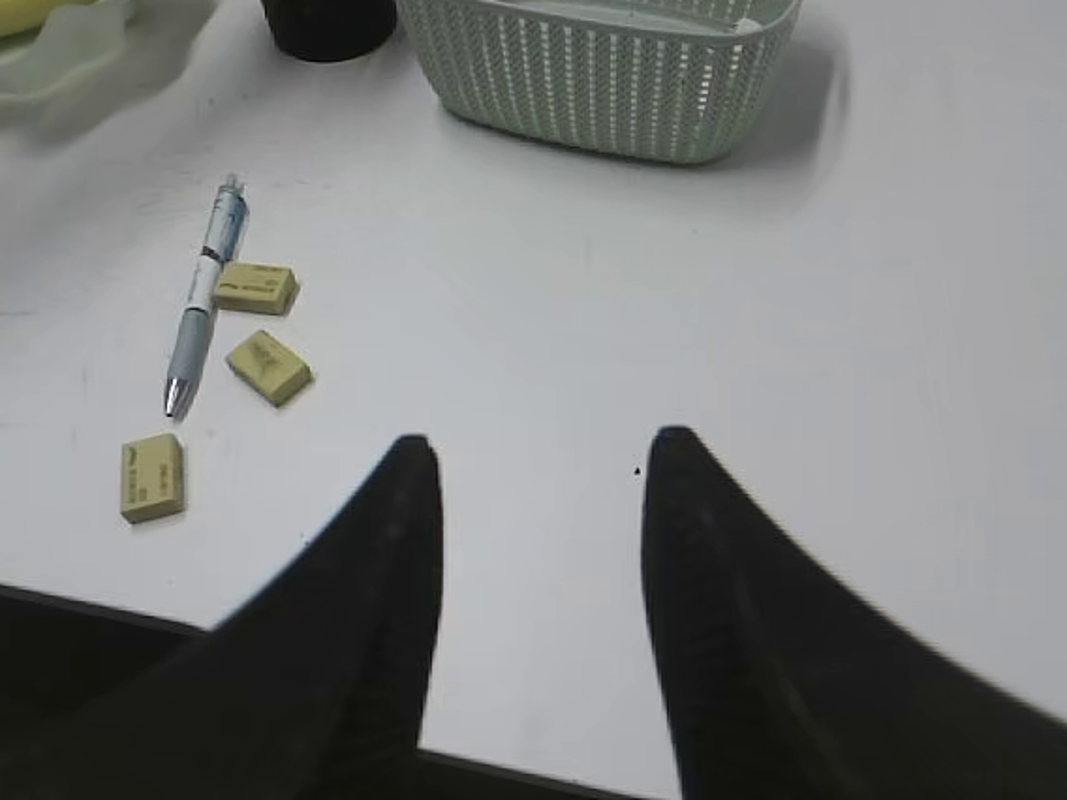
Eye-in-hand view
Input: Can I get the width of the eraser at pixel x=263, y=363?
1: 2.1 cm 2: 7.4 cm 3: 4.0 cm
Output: 1: 2.1 cm
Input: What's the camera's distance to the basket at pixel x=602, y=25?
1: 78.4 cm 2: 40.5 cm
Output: 2: 40.5 cm
